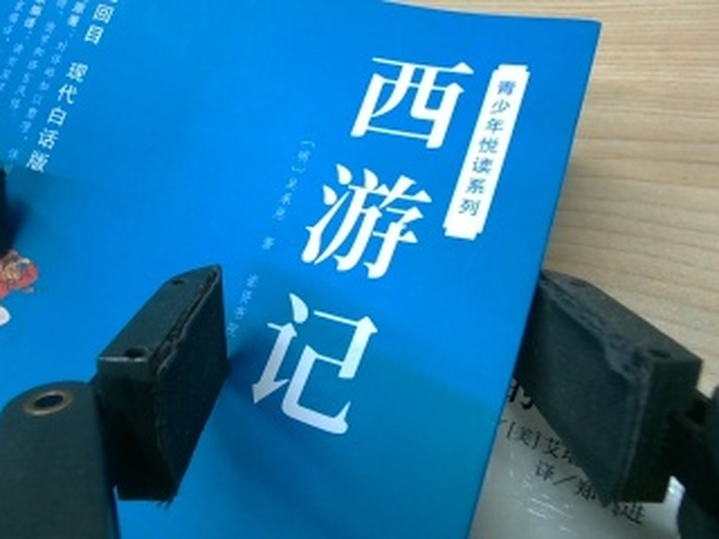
[request] camera to the surface at column 513, row 501 distance pls
Roughly is fine. Reply in plain English.
[reply] It's about 0.10 m away.
[request] Along the viewing direction, how far away is the surface at column 55, row 196? Roughly is fine. Reply in plain English.
[reply] About 0.12 m.
[request] Would you say the surface at column 23, row 131 is behind the surface at column 666, row 490, depth-wise, from the camera's view? Write 1 for yes and 0 for no.
[reply] 1
[request] Estimate how far from the lens the surface at column 578, row 227 is. Roughly is fine. Reply in plain English.
[reply] That's 0.14 m.
[request] please estimate depth for the surface at column 86, row 75
Roughly is fine. Reply in plain English.
[reply] It's about 0.13 m away.
[request] How far from the camera would you say the surface at column 151, row 299 is? Roughly is fine. Reply in plain English.
[reply] Somewhere near 0.07 m.
[request] Judging from the image, how far is the surface at column 23, row 131 from the surface at column 513, row 501? Roughly is fine. Reply in plain English.
[reply] 0.16 m
